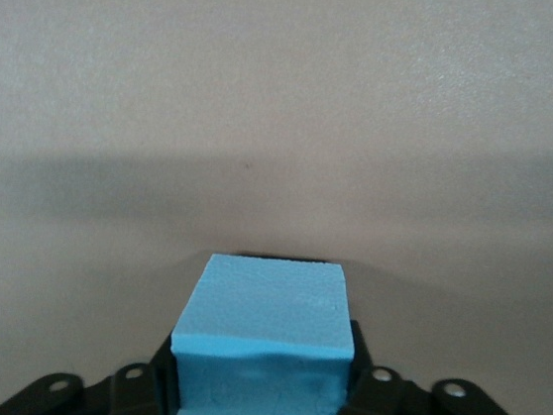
Prompt: From the camera, how far is the blue block located at (266,314) (cm)? A rough figure will do. Don't use digits.
Response: Fourteen centimetres.

Prompt: What's the depth to point (41,347) (cm)? A rough figure will do. Don't use digits.
Response: Twenty centimetres.

Prompt: Distance, the blue block located at (266,314) to point (541,198) (cm)? A rough figure will do. Don't use digits.
Response: Thirteen centimetres.

Prompt: For this image, determine the depth of point (167,99). I need it in cm. A rough figure will do. Don't use digits.
Response: Sixteen centimetres.

Prompt: In this image, which is closer: point (265,383) or point (381,314)?
Response: Point (265,383).

Prompt: Estimate depth: point (541,198). I need it in cm. A rough figure will do. Don't use digits.
Response: Sixteen centimetres.

